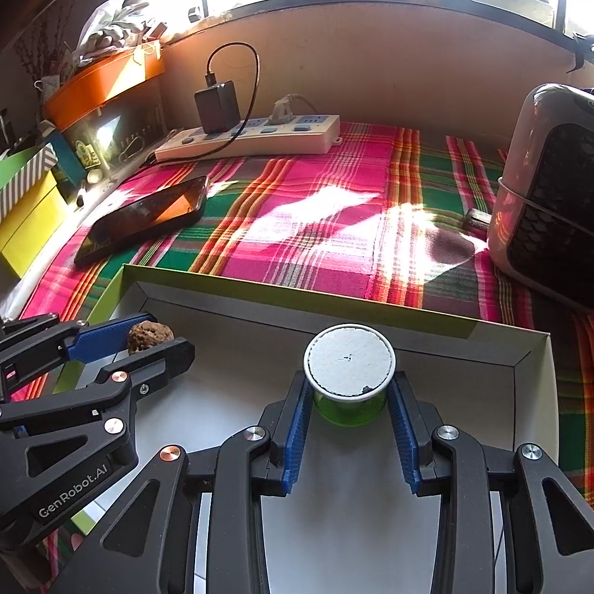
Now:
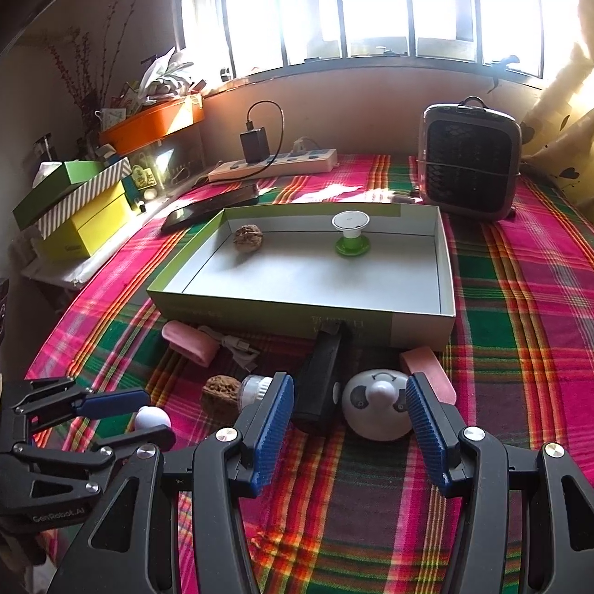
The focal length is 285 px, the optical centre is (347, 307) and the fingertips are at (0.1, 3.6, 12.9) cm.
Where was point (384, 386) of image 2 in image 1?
out of view
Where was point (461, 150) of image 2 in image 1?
[592, 193]
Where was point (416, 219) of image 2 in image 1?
[495, 344]
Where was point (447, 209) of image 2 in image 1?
[532, 286]
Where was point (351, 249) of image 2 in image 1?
[349, 412]
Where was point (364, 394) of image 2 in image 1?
out of view
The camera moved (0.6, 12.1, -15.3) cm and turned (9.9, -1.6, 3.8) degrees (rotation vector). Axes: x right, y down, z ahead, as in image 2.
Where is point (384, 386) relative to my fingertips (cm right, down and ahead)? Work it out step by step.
In image 1: out of view, so can't triangulate
Depth by eye ≈ 14.4 cm
Right of the camera ≈ 2.0 cm
Down from the camera ≈ 4.1 cm
From the fingertips = (right, down, depth) - fingertips = (2.0, 4.1, 14.4) - (0.1, 3.6, 12.9) = (1.9, 0.5, 1.5) cm
Between the fingers? maybe
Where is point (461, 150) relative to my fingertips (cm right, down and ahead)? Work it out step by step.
In image 1: (592, 193)
Lens distortion: too large to triangulate
Depth by eye ≈ 25.1 cm
Right of the camera ≈ 12.2 cm
Down from the camera ≈ -16.8 cm
From the fingertips = (right, down, depth) - fingertips = (12.2, -16.8, 25.1) - (0.1, 3.6, 12.9) = (12.1, -20.4, 12.2) cm
Between the fingers? no
